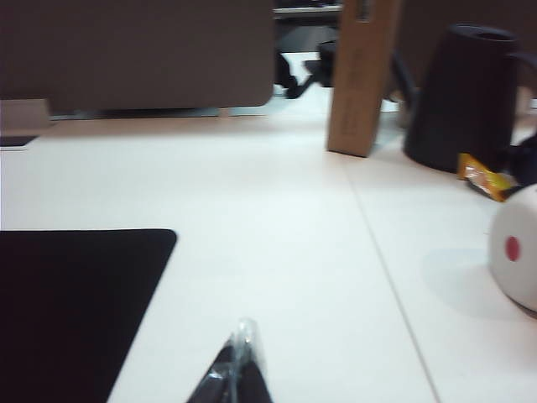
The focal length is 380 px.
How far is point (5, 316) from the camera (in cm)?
30.0
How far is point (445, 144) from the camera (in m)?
0.507
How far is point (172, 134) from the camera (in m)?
0.666
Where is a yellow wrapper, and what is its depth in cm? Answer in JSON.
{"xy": [486, 176], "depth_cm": 46.7}
